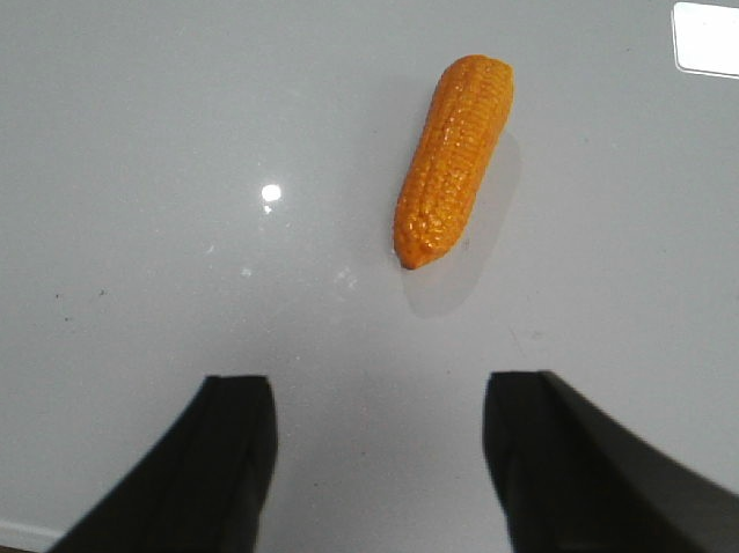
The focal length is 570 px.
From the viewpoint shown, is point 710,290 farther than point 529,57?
No

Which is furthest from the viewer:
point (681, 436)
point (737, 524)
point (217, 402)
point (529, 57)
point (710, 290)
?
point (529, 57)

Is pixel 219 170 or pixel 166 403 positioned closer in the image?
pixel 166 403

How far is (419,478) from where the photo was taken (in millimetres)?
270

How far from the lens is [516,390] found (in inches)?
4.12

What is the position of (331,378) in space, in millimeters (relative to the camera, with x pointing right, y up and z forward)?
(-19, -52, 289)

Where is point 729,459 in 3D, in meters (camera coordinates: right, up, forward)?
(0.169, -0.086, 0.274)

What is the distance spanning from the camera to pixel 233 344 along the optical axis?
296 millimetres

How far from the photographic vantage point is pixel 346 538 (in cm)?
26.0

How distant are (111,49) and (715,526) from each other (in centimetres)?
41.6

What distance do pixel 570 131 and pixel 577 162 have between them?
0.077ft

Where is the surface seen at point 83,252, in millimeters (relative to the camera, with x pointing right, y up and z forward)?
(-157, 13, 315)

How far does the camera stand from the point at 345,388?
287 mm

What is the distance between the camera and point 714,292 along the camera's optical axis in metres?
0.309

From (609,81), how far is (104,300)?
1.092ft

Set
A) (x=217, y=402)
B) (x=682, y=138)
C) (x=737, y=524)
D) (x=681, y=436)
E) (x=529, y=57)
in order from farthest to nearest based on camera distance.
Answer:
(x=529, y=57) → (x=682, y=138) → (x=681, y=436) → (x=217, y=402) → (x=737, y=524)

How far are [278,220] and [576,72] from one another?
0.217 meters

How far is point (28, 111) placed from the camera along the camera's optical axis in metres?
0.354

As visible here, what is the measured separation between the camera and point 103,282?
309 mm

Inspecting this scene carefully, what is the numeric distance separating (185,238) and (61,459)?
0.410 ft

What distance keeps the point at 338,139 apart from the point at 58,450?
22.4cm

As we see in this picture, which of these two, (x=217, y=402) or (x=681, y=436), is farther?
(x=681, y=436)

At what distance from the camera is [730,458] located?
0.899 feet
